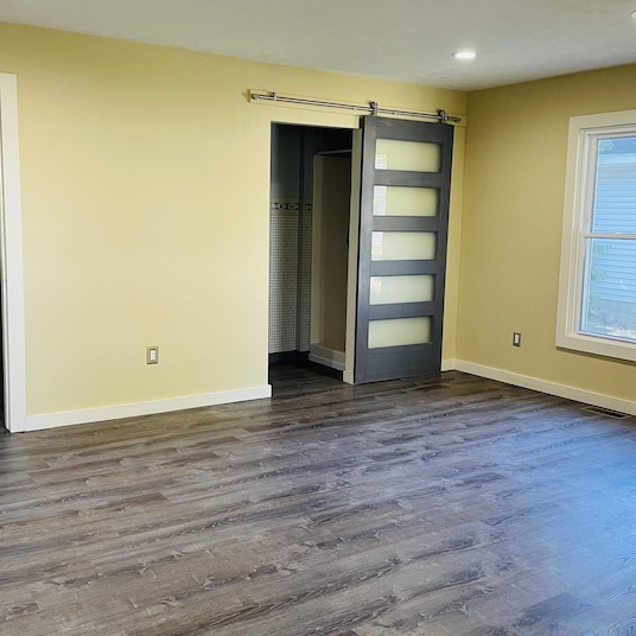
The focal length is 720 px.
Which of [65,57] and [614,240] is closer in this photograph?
[65,57]

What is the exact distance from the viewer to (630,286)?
16.4 ft

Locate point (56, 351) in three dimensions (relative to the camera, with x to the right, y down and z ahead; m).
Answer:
(-1.61, 0.21, 4.48)

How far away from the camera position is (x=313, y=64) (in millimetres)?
5000

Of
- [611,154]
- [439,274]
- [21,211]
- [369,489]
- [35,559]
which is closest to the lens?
[35,559]

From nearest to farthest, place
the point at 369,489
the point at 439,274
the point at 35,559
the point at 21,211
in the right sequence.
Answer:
the point at 35,559, the point at 369,489, the point at 21,211, the point at 439,274

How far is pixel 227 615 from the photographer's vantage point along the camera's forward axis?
8.06 ft

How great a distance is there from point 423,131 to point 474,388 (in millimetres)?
2111

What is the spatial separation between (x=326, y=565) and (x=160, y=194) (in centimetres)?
281

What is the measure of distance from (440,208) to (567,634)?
164 inches

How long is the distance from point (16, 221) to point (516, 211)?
12.1 feet

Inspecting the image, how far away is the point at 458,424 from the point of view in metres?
4.74

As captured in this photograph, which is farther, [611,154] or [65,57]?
[611,154]

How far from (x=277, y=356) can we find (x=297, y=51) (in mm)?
2851

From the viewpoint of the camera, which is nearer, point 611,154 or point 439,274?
point 611,154

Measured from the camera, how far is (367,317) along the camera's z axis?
5.73m

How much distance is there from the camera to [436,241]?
6.05m

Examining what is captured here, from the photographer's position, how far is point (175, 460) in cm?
396

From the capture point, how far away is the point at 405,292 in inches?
236

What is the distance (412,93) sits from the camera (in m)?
5.74

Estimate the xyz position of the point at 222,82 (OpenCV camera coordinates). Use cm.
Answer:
(-64, -158, 483)

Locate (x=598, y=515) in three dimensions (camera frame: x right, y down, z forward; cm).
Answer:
(130, 92, 332)

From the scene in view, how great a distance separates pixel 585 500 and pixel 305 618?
1.73 meters
